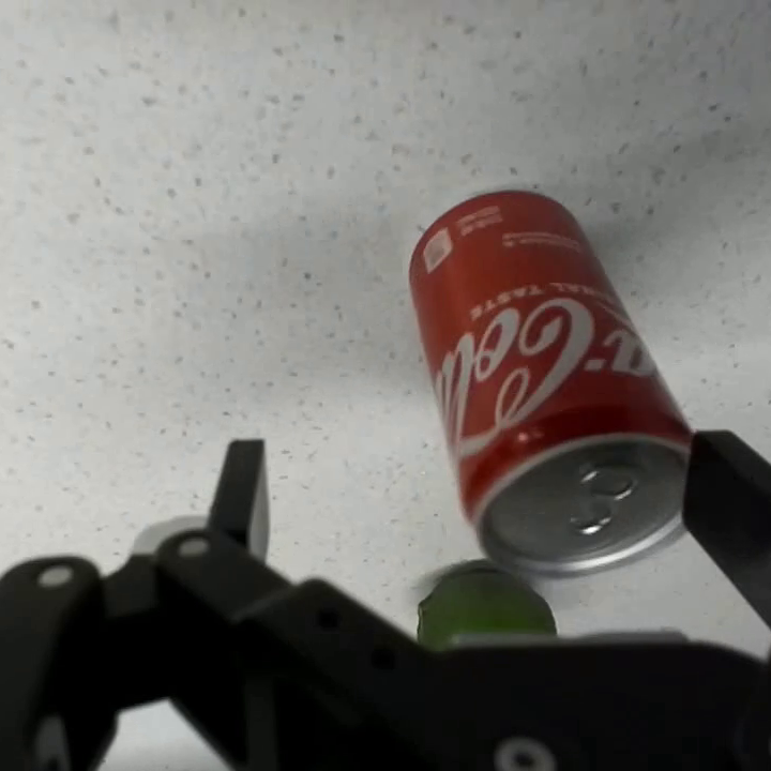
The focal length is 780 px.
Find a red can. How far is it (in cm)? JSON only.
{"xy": [537, 332], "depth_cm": 18.4}
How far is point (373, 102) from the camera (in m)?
0.216
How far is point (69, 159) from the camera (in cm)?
21.9
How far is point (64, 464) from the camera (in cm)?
30.7
